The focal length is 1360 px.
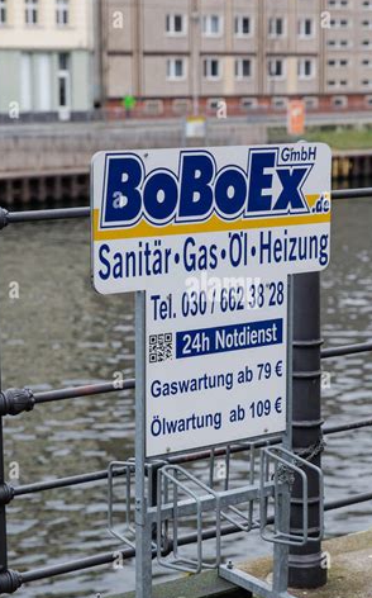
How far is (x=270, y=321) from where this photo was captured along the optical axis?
5.20m

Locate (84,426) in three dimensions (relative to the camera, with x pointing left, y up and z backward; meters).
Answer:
(1.36, -1.70, -18.22)

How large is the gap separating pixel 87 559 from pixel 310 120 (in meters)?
64.3

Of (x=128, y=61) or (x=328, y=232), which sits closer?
(x=328, y=232)

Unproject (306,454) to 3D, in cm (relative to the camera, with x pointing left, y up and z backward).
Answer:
(-50, -64, -564)

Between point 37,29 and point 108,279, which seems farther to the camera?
point 37,29

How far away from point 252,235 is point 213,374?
0.54 meters

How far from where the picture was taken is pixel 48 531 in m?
14.0

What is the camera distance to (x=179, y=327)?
4955 millimetres

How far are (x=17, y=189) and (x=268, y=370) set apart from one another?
1862 inches

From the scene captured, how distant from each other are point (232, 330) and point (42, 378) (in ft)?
55.6

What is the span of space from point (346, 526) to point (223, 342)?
9.02 m

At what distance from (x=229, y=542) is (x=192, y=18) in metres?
65.0

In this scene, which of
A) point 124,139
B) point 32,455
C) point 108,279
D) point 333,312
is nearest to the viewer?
point 108,279

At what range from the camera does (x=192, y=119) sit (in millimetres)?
57968

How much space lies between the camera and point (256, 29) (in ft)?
259

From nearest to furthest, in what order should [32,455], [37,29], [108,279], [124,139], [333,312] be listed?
[108,279], [32,455], [333,312], [124,139], [37,29]

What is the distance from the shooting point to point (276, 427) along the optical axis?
5262mm

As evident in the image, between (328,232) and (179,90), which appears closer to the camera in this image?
(328,232)

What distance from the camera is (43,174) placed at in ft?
171

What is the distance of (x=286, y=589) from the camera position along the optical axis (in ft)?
17.9

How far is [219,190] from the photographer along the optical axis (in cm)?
495

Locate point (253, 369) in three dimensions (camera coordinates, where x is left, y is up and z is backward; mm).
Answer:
(-257, -267, -5179)
